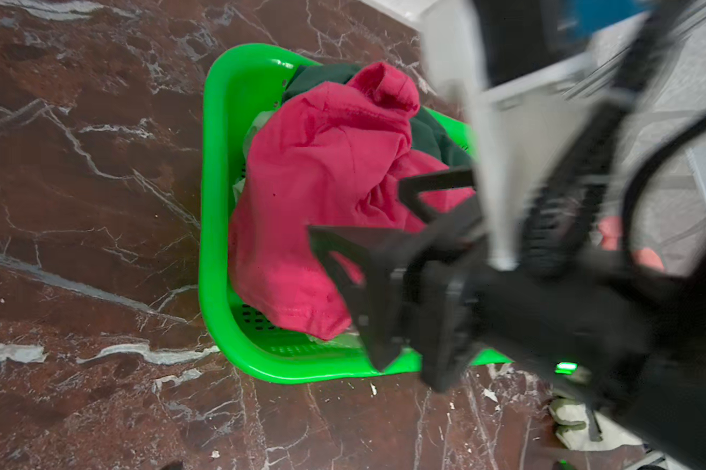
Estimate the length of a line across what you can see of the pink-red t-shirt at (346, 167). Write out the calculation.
Physical span ~ 22.0 cm
Endpoints: (251, 306), (409, 77)
Apparent span = sqrt((409 - 251)**2 + (306 - 77)**2) = 278 px
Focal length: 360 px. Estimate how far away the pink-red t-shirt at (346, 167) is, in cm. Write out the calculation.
Distance from the camera = focal length * physical span / apparent span = 360 * 22.0 / 278 = 28.5 cm
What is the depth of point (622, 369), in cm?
12.2
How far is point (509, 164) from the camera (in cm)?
12.8
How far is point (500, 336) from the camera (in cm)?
14.9
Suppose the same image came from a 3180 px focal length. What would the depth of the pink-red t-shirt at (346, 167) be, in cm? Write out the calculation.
Distance from the camera = focal length * physical span / apparent span = 3180 * 22.0 / 278 = 251.7 cm
